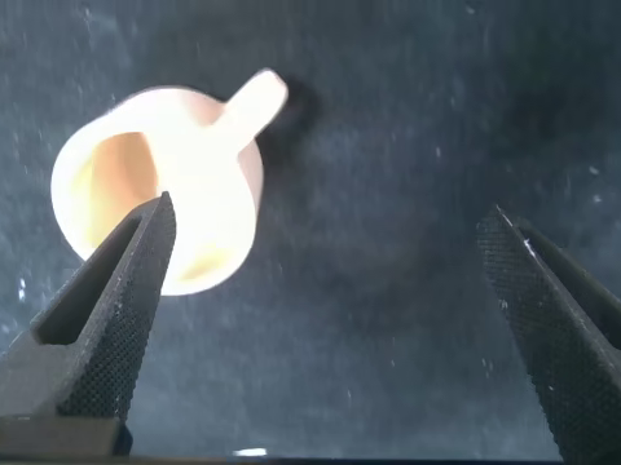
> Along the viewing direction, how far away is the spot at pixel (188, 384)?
About 205 mm
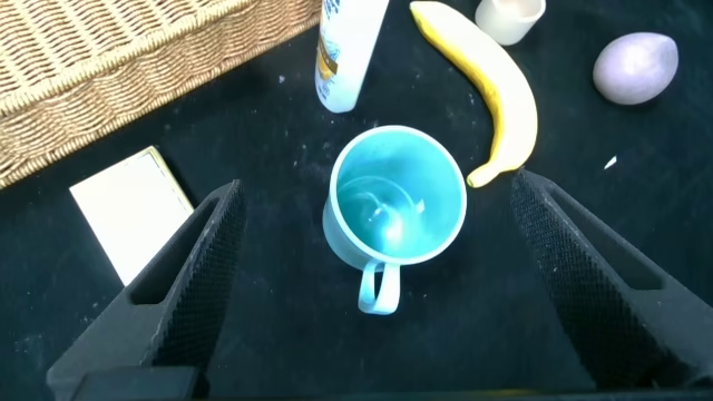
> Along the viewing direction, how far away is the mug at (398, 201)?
About 269 mm
